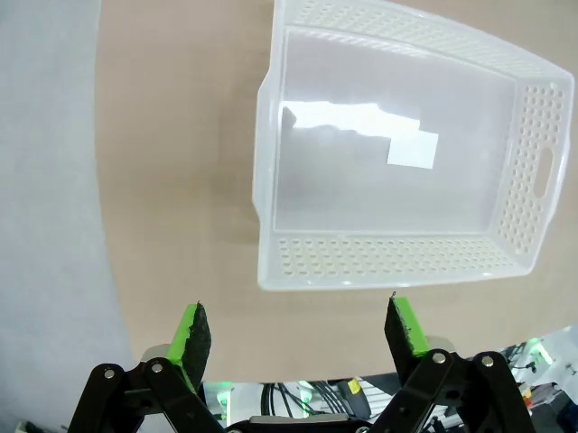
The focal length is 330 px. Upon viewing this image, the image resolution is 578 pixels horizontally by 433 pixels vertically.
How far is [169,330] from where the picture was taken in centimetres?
34.4

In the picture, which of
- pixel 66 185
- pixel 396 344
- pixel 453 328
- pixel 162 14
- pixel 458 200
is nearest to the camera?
pixel 396 344

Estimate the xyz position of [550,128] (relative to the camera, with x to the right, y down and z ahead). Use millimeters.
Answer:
(266, -94, 246)

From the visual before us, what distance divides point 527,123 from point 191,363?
0.38m

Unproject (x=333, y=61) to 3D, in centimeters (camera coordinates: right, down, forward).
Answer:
(3.9, -13.6, 25.6)

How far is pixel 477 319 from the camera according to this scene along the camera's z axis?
1.310 ft

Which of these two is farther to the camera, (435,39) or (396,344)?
(435,39)

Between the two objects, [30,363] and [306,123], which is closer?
[306,123]

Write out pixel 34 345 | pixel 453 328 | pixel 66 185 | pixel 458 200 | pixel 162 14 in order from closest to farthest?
pixel 162 14 < pixel 458 200 < pixel 453 328 < pixel 66 185 < pixel 34 345

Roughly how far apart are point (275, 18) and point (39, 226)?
1.25 meters

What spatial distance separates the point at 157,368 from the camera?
9.5cm

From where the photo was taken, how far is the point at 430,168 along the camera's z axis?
0.30m

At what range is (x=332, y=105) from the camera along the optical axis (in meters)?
0.27

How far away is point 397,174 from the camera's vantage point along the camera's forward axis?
0.993 feet

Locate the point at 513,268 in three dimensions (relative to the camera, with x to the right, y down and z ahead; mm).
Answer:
(235, 50, 283)

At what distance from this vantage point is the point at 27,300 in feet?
3.71

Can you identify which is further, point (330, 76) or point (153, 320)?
point (153, 320)

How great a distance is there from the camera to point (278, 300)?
0.34 metres

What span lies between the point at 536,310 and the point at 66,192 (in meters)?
1.32

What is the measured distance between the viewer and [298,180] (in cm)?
29.4

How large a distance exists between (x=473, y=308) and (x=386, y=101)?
12.05 inches

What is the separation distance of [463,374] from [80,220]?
1.21m

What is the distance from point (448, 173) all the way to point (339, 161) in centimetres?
12.0
